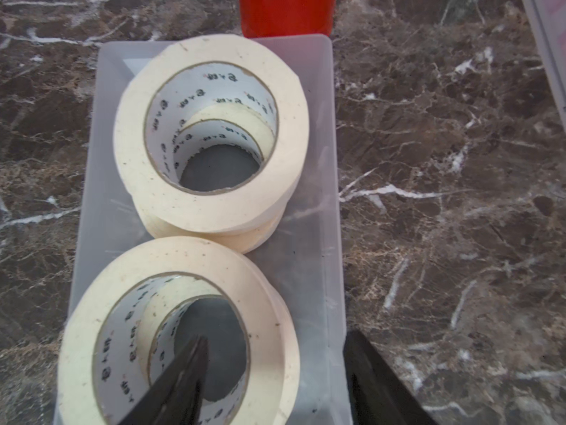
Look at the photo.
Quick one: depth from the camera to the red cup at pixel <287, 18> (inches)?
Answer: 7.7 inches
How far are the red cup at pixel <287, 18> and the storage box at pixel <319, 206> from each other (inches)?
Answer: 5.8 inches
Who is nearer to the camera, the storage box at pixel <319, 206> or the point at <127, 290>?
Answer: The point at <127, 290>
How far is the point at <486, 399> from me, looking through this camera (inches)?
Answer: 7.4 inches
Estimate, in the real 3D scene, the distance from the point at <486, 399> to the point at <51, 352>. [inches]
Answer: 13.5 inches
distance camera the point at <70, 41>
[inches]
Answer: 9.2 inches
